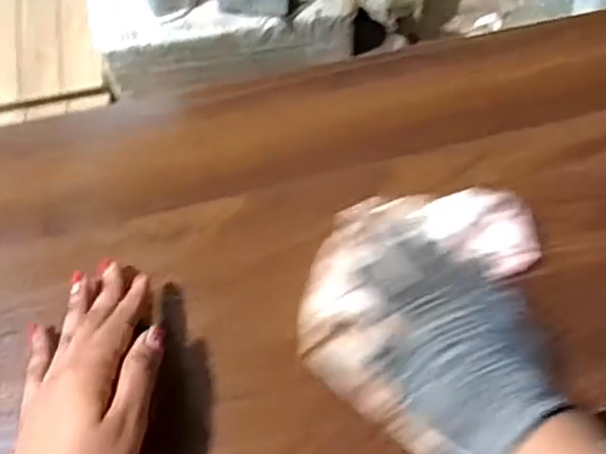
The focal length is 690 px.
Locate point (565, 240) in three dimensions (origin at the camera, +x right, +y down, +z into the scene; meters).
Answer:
(0.187, 0.011, 0.476)

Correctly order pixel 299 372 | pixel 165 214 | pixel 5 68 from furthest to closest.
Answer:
pixel 5 68 > pixel 165 214 > pixel 299 372

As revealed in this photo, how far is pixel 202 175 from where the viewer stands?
0.546 m

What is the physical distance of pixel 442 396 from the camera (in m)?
0.382

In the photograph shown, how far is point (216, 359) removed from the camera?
1.475ft

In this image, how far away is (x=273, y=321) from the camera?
467 millimetres

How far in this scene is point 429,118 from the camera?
550 mm

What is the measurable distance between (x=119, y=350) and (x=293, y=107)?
0.251m

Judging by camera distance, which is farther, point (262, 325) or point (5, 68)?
point (5, 68)

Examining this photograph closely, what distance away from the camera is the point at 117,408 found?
1.244 feet

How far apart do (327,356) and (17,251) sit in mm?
249

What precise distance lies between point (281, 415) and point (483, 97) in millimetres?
297

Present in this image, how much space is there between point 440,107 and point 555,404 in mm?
275

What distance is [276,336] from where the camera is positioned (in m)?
0.462

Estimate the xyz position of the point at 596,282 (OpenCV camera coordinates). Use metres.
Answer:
(0.202, 0.039, 0.456)

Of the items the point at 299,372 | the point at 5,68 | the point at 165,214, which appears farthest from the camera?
the point at 5,68

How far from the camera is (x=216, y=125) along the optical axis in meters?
0.564

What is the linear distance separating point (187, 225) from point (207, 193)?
32mm

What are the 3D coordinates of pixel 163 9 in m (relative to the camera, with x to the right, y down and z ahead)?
(-0.134, -0.211, 0.703)

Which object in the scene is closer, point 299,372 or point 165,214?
point 299,372

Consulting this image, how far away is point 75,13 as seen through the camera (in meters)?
0.812

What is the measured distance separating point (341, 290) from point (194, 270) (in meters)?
0.112
